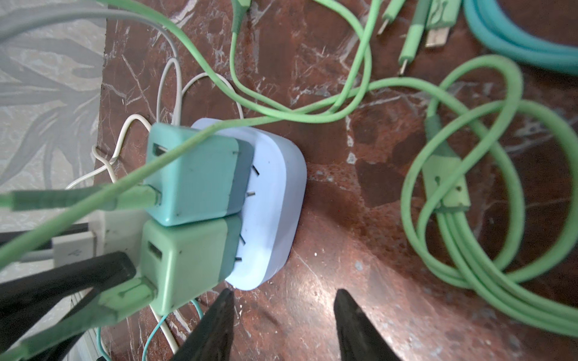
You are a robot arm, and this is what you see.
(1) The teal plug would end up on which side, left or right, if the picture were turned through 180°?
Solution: Right.
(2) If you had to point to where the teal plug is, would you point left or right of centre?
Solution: Left.
